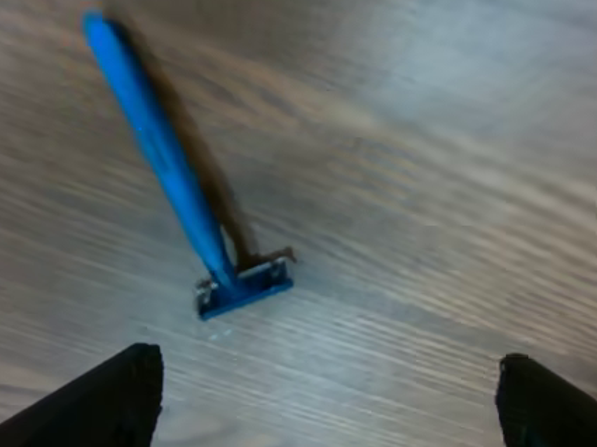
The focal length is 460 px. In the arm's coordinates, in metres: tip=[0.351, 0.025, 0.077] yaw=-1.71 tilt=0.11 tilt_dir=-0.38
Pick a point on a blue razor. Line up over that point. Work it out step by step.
Blue razor: at (231, 290)
Where the gripper would land: (319, 220)
Offset right in the image: about -0.033 m
Offset up in the image: about -0.023 m
Image right, in the arm's axes = (cos(yaw), sin(yaw)) = (cos(-1.71), sin(-1.71)) = (-0.139, -0.990)
Image up, in the arm's axes = (-sin(yaw), cos(yaw)) = (0.990, -0.139)
Move = offset right * image right + offset up * image up = -0.033 * (-0.139, -0.990) + (-0.023) * (0.990, -0.139) = (-0.018, 0.036) m
New position = tip + move = (0.351, 0.025) + (-0.018, 0.036) = (0.333, 0.061) m
Length of the move = sqrt((-0.018)^2 + 0.036^2) = 0.040 m
Lined up already (within 0.02 m)? 0.040 >= 0.02, so no
